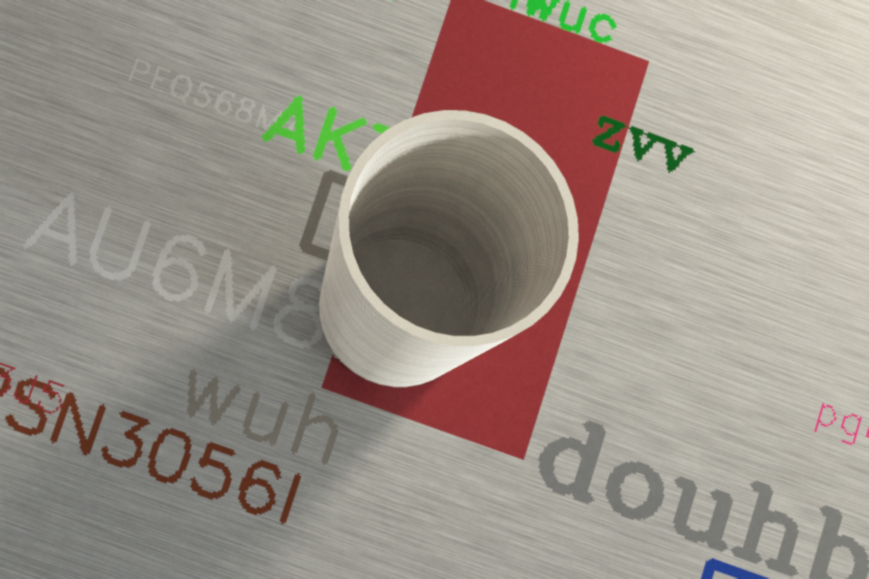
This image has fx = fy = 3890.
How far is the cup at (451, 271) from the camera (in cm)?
117.7
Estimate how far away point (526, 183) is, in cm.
119.3
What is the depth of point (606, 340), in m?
1.277
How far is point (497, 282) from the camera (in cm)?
123.7
